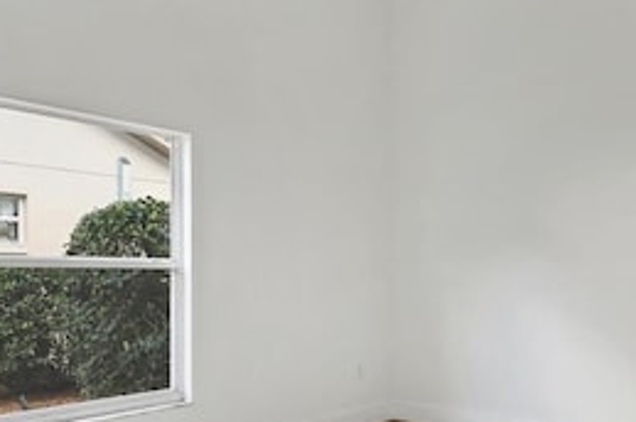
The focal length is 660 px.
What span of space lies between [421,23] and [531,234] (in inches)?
78.1

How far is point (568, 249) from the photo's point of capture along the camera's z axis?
438 cm

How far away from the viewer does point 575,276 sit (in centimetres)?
432

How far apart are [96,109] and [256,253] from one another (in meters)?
1.33

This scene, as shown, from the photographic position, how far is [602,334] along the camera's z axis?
4.13 m

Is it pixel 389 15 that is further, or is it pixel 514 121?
pixel 389 15

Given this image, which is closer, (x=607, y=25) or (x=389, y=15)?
(x=607, y=25)

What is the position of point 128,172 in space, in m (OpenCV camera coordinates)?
(-1.05, -0.19, 3.99)

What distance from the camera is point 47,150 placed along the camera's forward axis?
3655 millimetres

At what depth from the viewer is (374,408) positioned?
5156 mm

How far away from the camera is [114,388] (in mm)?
3808

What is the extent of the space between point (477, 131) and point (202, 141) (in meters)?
2.07

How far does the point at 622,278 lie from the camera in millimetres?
4088

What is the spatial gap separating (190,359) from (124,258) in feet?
2.34

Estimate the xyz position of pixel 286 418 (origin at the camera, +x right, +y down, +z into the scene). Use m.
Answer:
(-0.20, 1.45, 4.49)

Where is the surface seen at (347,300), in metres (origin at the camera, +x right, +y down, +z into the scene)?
(0.25, 0.71, 5.03)

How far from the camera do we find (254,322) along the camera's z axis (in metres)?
4.38

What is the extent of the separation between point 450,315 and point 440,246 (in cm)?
55

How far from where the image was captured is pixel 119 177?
13.0 feet

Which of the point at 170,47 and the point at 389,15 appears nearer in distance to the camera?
the point at 170,47

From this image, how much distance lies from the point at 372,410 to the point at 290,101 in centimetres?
247
